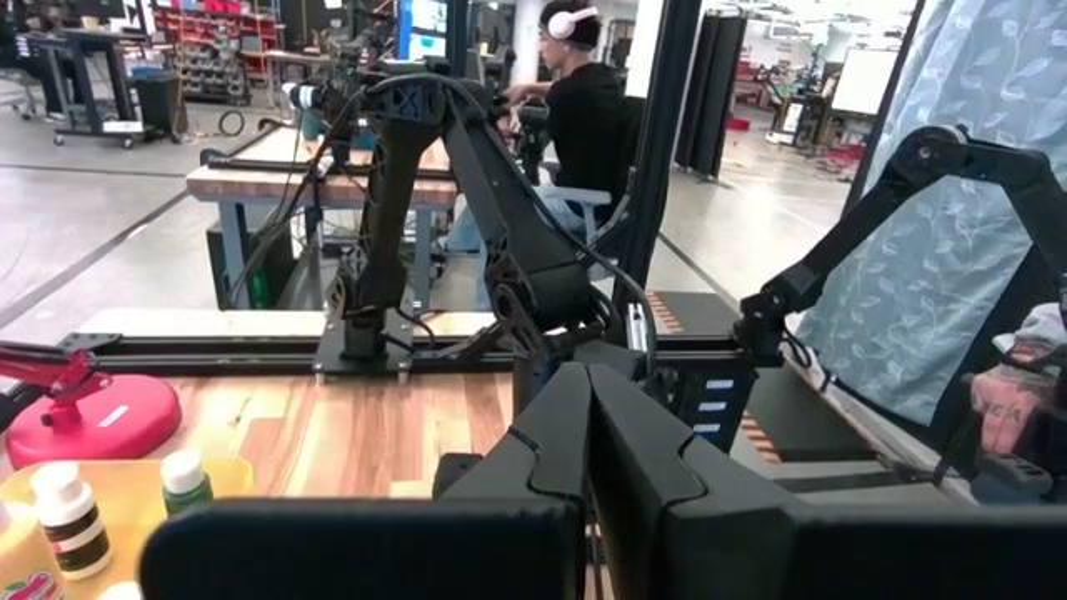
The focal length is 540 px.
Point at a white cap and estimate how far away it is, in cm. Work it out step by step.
Pixel: (184, 464)
Edges: (178, 452), (185, 491)
Span in the image = √((185 − 178)² + (491 − 452)²) = 40 px
Real span ≈ 3.2 cm
Distance from the camera = focal length × real span / span in the image = 540 × 3.2 / 40 = 43.2 cm
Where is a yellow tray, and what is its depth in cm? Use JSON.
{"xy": [124, 480], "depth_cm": 46.9}
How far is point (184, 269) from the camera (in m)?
2.83
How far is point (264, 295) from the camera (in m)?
1.99
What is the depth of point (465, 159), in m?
0.45
